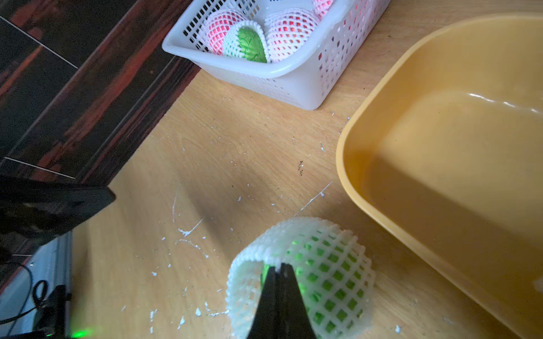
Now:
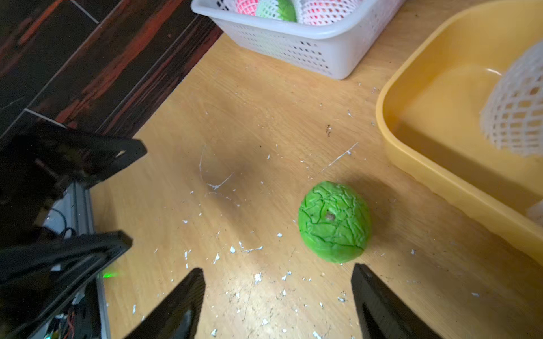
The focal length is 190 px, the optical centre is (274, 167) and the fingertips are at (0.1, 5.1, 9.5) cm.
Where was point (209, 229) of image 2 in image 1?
[176, 285]
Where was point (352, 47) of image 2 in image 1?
[316, 78]
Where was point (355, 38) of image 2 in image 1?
[316, 69]
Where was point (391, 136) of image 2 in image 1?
[350, 189]
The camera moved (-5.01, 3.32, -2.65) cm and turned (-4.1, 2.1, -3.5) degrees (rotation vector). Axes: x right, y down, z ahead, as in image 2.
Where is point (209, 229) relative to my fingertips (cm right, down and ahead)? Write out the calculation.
Same point in image 1: (176, 285)
Lens distortion: small
Corrected for the turn = (176, 285) rotated by (4.1, -2.1, 3.5) degrees = (165, 263)
Parallax in x = 165 - 209 = -44 px
Pixels from centre = 165 - 274 = -109 px
Depth = (focal length · move right - pixels from centre · move ahead) / parallax = (190 · (-5.01) - (-109) · (-2.65)) / (-44) = (-951.9 - 288.85) / (-44) = -1240.75 / (-44) = 28.2 cm
Right of the camera ≈ -9.8 cm
Down from the camera ≈ 8.6 cm
Offset = (right, down, depth) - fingertips = (-9.8, 8.6, 28.2) - (0.1, 5.1, 9.5) = (-9.9, 3.5, 18.7) cm
If I closed now, would that point be between the fingertips? no
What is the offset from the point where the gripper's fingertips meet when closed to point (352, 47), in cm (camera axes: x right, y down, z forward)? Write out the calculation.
Same point in image 1: (316, 78)
Lens distortion: small
Corrected for the turn = (316, 78) rotated by (4.1, -2.1, 3.5) degrees = (316, 64)
Parallax in x = 316 - 352 = -36 px
Pixels from centre = 316 - 274 = 42 px
Depth = (focal length · move right - pixels from centre · move ahead) / parallax = (190 · (-5.01) - 42 · (-2.65)) / (-36) = (-951.9 - (-111.3)) / (-36) = -840.6 / (-36) = 23.4 cm
Right of the camera ≈ 9.6 cm
Down from the camera ≈ -13.9 cm
Offset = (right, down, depth) - fingertips = (9.6, -13.9, 23.4) - (0.1, 5.1, 9.5) = (9.5, -19.0, 13.9) cm
If I closed now, would that point be between the fingertips? no
